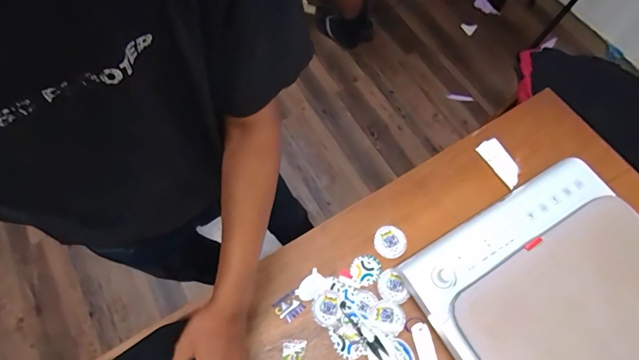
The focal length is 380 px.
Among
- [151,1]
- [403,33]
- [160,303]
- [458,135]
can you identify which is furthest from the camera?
[403,33]

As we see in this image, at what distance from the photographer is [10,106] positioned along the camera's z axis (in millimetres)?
253

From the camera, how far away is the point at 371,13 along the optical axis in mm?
2003

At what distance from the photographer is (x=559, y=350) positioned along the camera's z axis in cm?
58.9

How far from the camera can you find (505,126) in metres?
0.848

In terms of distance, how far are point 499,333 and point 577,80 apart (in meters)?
0.942

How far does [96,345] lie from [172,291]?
1.047 ft

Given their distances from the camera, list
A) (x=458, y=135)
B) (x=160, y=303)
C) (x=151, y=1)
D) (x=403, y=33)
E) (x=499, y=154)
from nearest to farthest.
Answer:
(x=151, y=1) < (x=499, y=154) < (x=160, y=303) < (x=458, y=135) < (x=403, y=33)

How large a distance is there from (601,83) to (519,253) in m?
0.803

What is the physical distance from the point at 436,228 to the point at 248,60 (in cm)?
55.0

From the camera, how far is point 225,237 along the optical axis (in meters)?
0.488

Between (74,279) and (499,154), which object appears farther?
(74,279)

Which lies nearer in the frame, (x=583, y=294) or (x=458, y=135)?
(x=583, y=294)

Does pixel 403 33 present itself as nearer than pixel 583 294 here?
No

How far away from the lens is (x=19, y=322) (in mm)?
1392

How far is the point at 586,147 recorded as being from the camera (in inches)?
33.19

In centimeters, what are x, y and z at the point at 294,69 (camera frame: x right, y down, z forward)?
(-2.5, -11.3, 38.5)

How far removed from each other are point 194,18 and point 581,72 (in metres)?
1.261

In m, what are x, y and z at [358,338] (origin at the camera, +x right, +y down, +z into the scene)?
(0.068, 0.281, 0.666)

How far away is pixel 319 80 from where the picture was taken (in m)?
1.844

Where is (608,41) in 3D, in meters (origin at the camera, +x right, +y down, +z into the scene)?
(1.573, -0.751, 2.048)

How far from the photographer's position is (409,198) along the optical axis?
78.7cm

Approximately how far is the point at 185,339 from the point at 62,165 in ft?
0.915
